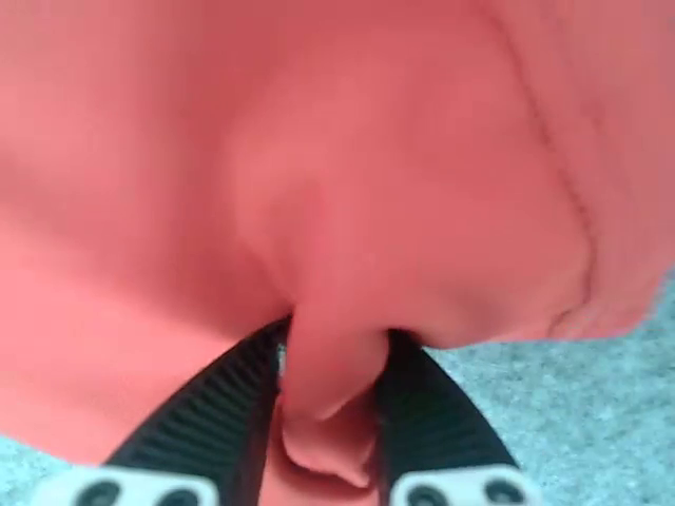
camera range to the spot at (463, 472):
78 millimeters
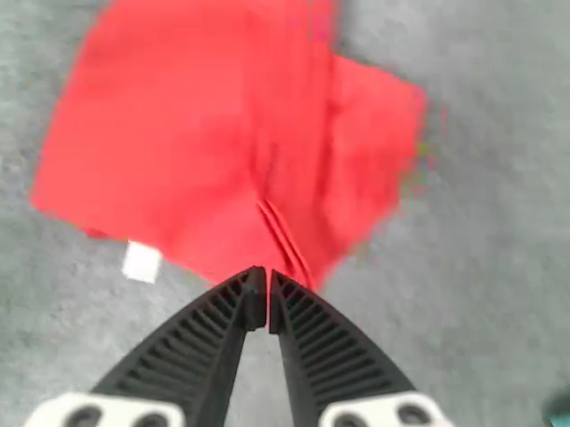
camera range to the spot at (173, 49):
209 millimeters
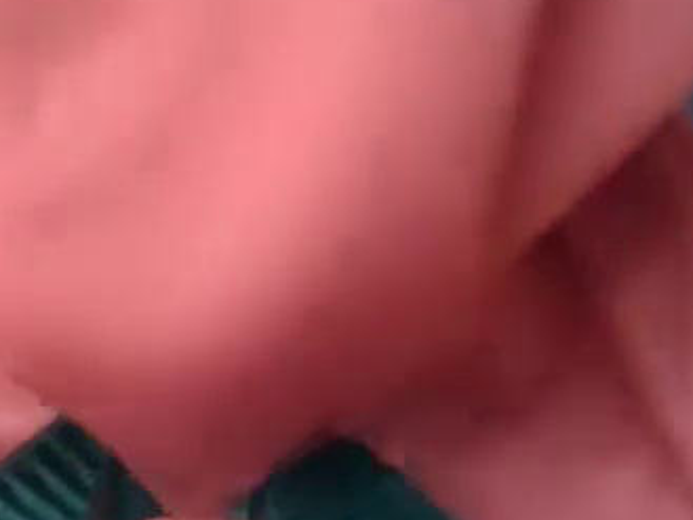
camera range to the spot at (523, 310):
124 millimeters
